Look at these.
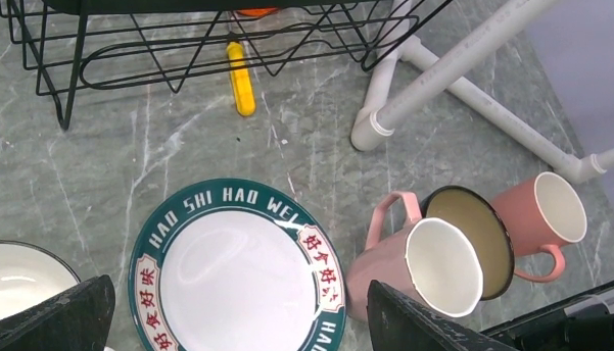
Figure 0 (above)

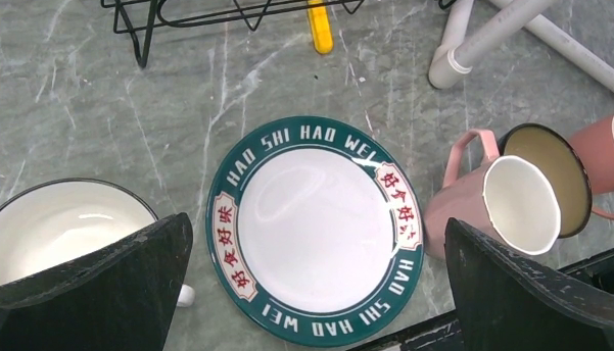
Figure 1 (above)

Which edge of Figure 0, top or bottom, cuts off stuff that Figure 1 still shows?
Bottom
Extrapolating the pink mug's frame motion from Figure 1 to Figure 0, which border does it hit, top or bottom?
Bottom
